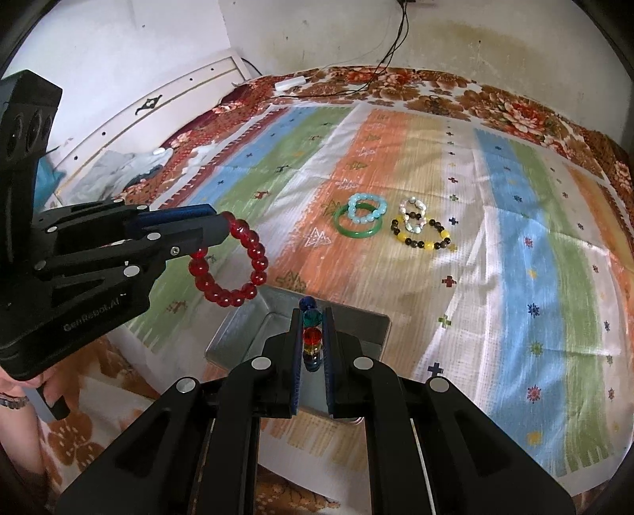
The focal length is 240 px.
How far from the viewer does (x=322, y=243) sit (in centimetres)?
34.1

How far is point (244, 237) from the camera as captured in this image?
0.150 m

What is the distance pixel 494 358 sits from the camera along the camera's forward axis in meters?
0.198

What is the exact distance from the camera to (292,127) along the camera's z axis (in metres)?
0.619

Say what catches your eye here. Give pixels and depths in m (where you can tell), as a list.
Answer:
- green bangle (358, 230)
- shallow metal tin (357, 321): 0.206 m
- striped cloth (515, 222): 0.302 m
- red bead bracelet (234, 265)
- white bead bracelet (414, 216)
- pale blue bead bracelet (367, 209)

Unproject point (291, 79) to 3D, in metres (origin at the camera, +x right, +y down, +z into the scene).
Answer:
(-0.114, -0.828, 0.894)

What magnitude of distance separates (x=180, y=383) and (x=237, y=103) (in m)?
1.123

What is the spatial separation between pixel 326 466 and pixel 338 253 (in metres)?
0.257

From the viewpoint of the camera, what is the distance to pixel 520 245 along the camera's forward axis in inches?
10.91

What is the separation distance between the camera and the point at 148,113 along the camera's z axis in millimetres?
692

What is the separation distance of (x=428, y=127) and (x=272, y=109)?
21.43 inches

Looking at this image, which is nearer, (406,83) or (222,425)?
(222,425)

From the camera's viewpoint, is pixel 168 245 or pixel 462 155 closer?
pixel 168 245

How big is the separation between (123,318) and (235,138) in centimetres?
70.9

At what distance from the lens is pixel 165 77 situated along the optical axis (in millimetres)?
689

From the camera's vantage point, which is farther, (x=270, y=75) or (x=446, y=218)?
(x=270, y=75)

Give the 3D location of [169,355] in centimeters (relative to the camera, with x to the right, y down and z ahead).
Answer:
(-18.7, 12.2, 25.3)

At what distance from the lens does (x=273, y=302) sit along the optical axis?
247mm
